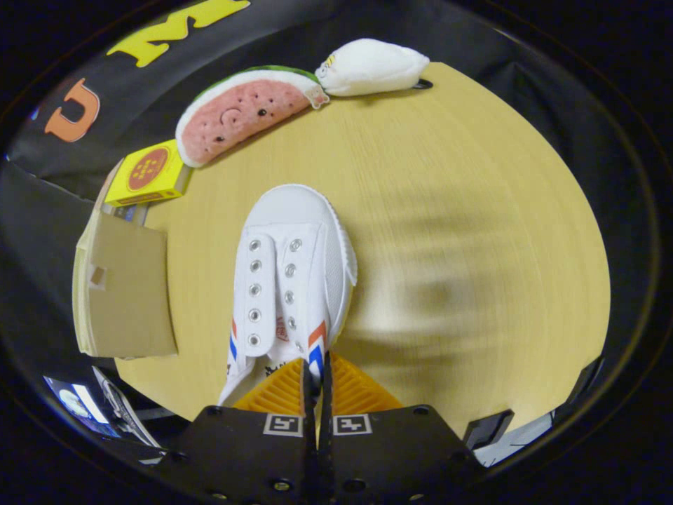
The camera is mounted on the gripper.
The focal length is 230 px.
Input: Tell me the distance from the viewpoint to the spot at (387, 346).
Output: The camera is 17.5 centimeters from the spot at (387, 346).
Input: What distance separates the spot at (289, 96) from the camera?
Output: It's 25.4 centimeters away.
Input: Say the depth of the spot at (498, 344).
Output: Maybe 14.2 centimeters.
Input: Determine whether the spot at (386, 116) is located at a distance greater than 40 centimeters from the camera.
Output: no
